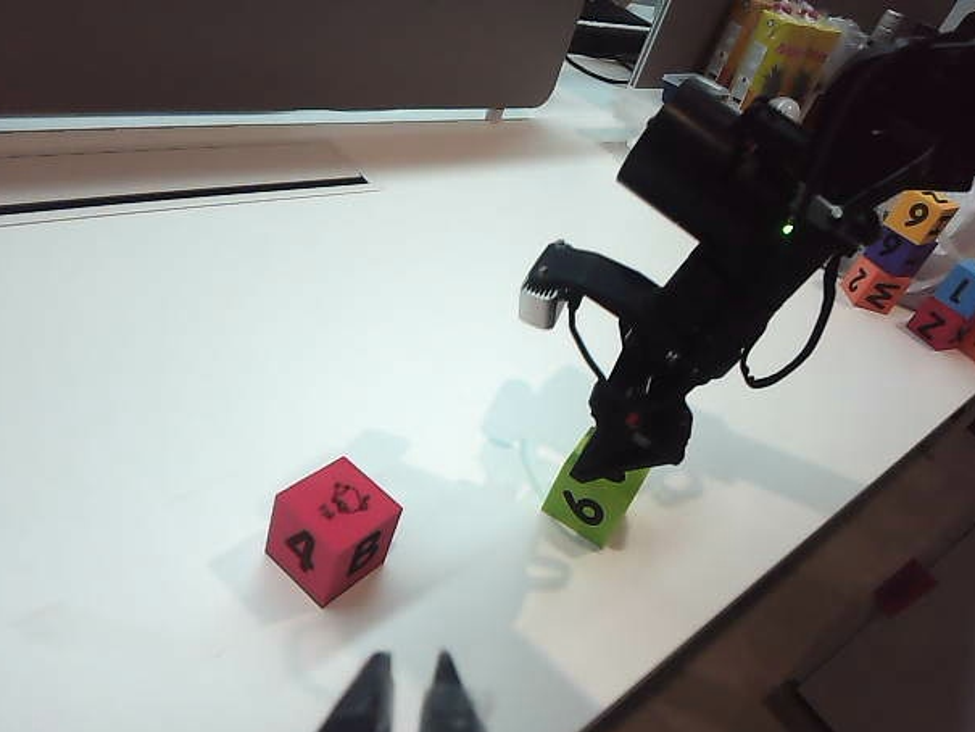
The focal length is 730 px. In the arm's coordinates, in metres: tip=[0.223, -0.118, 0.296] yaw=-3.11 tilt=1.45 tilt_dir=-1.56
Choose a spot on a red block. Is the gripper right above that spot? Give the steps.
Red block: pixel (336, 519)
Where the gripper would land: below the image
Gap right in the image ≈ -0.024 m
Gap up in the image ≈ 0.223 m
Image right, in the arm's axes = (cos(yaw), sin(yaw)) = (cos(-3.11), sin(-3.11)) = (-1.000, -0.032)
Image up, in the arm's axes = (-sin(yaw), cos(yaw)) = (0.032, -1.000)
Move = gap right × image right + gap up × image up = -0.024 × (-1.000, -0.032) + 0.223 × (0.032, -1.000) = (0.031, -0.222) m
New position = tip + move = (0.223, -0.118) + (0.031, -0.222) = (0.254, -0.340) m
Distance to move = √(0.031² + (-0.222)²) = 0.224 m
Lined up (within 0.02 m)? 0.224 ≥ 0.02, so no
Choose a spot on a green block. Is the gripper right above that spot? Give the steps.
Green block: pixel (593, 507)
Where the gripper would land: below the image
Gap right in the image ≈ 0.138 m
Gap up in the image ≈ 0.296 m
Image right, in the arm's axes = (cos(yaw), sin(yaw)) = (cos(-3.11), sin(-3.11)) = (-1.000, -0.032)
Image up, in the arm's axes = (-sin(yaw), cos(yaw)) = (0.032, -1.000)
Move = gap right × image right + gap up × image up = 0.138 × (-1.000, -0.032) + 0.296 × (0.032, -1.000) = (-0.129, -0.300) m
New position = tip + move = (0.223, -0.118) + (-0.129, -0.300) = (0.094, -0.418) m
Distance to move = √((-0.129)² + (-0.300)²) = 0.327 m
Lined up (within 0.02 m)? 0.327 ≥ 0.02, so no
